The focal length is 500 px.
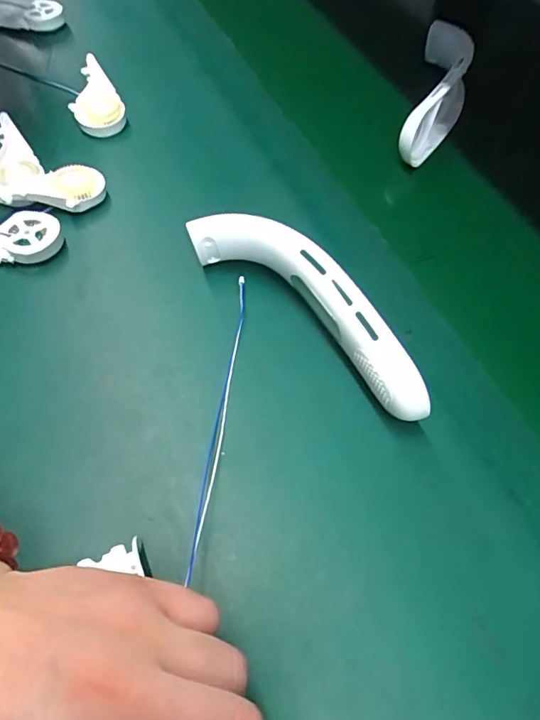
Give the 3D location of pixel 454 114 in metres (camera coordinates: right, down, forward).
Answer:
(0.183, -0.243, 0.495)

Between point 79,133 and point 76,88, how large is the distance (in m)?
0.06

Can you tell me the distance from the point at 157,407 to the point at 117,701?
18.4 centimetres

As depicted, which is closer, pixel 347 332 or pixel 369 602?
pixel 369 602

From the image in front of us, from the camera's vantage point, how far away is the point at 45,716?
14.8cm

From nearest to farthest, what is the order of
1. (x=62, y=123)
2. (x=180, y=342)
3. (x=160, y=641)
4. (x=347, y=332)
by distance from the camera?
(x=160, y=641)
(x=347, y=332)
(x=180, y=342)
(x=62, y=123)

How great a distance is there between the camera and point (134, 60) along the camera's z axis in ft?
1.72

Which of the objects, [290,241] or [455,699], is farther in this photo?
[290,241]

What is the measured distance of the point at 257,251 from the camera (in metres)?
0.35

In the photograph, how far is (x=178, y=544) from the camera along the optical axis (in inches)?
11.08

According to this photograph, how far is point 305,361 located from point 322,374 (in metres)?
0.01

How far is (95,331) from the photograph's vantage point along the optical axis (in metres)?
0.35

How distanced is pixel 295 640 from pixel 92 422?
17.5 cm

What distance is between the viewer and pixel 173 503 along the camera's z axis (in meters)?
0.29

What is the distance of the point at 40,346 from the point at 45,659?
0.23 m

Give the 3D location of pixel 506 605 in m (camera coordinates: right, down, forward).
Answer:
(0.124, 0.129, 0.262)

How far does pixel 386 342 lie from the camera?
29.0 centimetres

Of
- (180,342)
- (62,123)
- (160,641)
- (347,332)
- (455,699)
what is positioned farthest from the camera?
(62,123)

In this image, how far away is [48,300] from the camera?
365mm

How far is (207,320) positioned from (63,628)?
221 mm

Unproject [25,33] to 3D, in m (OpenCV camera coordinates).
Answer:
(-0.267, -0.357, 0.545)

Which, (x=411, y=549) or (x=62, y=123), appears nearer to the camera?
(x=411, y=549)

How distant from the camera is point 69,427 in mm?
316
